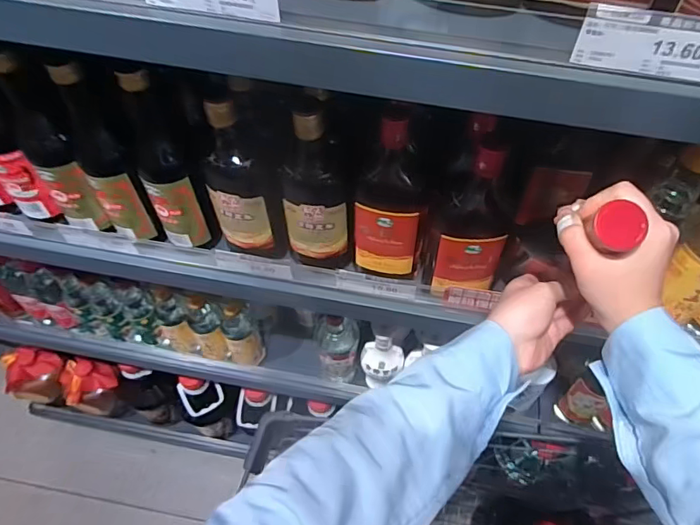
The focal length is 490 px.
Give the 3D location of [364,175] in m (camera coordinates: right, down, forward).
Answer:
(0.017, -0.092, 0.522)

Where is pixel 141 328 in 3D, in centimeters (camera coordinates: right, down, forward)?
(-37.0, 11.9, 90.5)

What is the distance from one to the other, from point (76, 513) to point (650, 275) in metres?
1.46

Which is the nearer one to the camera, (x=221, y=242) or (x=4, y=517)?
(x=221, y=242)

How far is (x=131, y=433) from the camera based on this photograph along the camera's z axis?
130.3 cm

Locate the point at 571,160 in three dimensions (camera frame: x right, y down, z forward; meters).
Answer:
(0.269, -0.123, 0.573)

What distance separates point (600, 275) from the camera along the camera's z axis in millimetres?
343

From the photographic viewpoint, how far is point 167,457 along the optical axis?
4.399 ft

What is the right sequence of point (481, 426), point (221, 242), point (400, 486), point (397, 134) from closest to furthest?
point (400, 486) < point (481, 426) < point (397, 134) < point (221, 242)

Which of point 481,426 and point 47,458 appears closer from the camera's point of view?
point 481,426

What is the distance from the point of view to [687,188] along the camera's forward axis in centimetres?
44.7

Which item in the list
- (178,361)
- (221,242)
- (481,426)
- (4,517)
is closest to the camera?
(481,426)

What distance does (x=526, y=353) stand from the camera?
39.4 cm

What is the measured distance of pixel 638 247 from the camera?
0.33 metres

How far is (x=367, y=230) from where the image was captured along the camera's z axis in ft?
1.87

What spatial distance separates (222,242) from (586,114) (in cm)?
46.7

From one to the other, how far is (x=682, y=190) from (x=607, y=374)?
21.1cm

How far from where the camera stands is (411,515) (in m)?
0.33

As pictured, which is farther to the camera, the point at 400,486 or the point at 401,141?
the point at 401,141

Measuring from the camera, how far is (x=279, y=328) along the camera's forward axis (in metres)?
0.99

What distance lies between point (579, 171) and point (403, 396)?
394 millimetres

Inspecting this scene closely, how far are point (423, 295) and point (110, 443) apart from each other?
3.625ft

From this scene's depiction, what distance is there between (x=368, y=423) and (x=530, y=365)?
15.0 cm
